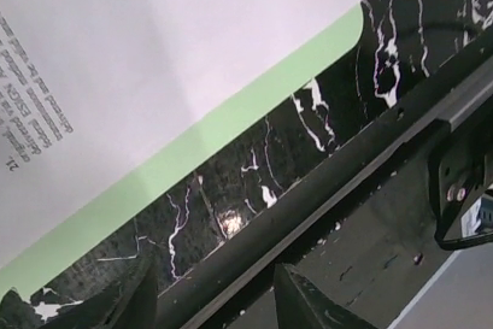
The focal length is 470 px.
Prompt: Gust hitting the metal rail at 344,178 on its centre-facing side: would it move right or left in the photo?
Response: right

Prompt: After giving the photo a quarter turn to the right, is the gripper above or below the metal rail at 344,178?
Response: above

